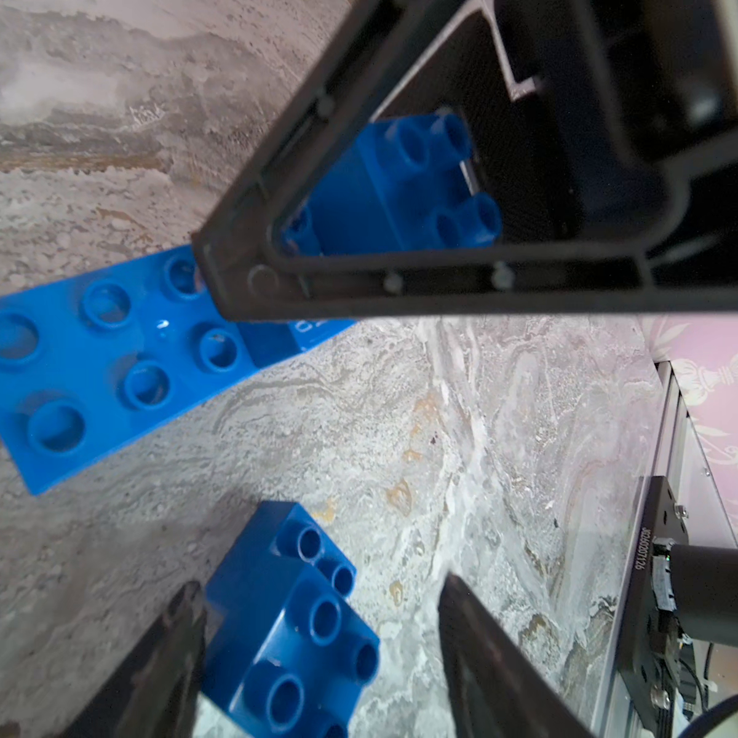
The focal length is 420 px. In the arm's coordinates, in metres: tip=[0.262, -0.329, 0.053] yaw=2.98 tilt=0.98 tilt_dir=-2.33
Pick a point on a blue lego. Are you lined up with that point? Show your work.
Blue lego: pixel (294, 647)
Going straight down, the gripper lands at: (324, 596)
Error right in the picture ≈ -0.007 m
Error up in the picture ≈ -0.008 m
Picture right, in the arm's axes = (cos(yaw), sin(yaw)) = (cos(2.98), sin(2.98)) = (-0.987, 0.161)
Picture up, in the arm's axes = (-sin(yaw), cos(yaw)) = (-0.161, -0.987)
Move = error right * picture right + error up * picture up = -0.007 * (-0.987, 0.161) + (-0.008) * (-0.161, -0.987) = (0.008, 0.007) m
Target = tip + move = (0.262, -0.329) + (0.008, 0.007) = (0.270, -0.322) m
Distance to move = sqrt(0.008^2 + 0.007^2) = 0.011 m
Lined up (within 0.02 m)? 0.011 < 0.02, so yes
